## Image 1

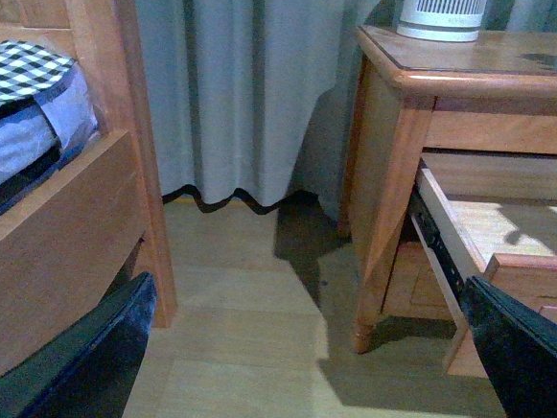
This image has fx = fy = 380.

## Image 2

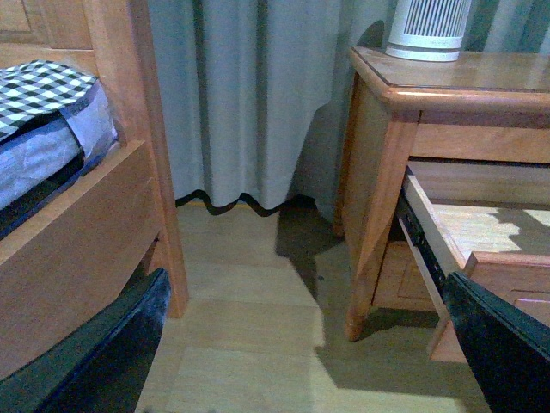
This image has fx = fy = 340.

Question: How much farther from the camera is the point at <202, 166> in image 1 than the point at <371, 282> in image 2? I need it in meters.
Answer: 0.423 metres

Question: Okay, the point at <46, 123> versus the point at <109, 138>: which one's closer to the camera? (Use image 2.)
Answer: the point at <46, 123>

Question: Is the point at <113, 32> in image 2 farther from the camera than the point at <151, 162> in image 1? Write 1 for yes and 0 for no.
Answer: 0

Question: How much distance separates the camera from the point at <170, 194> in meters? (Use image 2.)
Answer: around 0.586 metres

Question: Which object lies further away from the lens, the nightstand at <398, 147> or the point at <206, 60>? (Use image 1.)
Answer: the point at <206, 60>

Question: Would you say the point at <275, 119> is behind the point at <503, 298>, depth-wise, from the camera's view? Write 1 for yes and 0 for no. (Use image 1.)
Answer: 1

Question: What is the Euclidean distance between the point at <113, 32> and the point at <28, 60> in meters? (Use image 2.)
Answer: around 0.109 metres

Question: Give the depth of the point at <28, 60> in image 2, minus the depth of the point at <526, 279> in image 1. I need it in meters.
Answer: 0.154 metres

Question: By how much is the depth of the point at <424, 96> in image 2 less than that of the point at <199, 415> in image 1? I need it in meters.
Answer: 0.164 metres

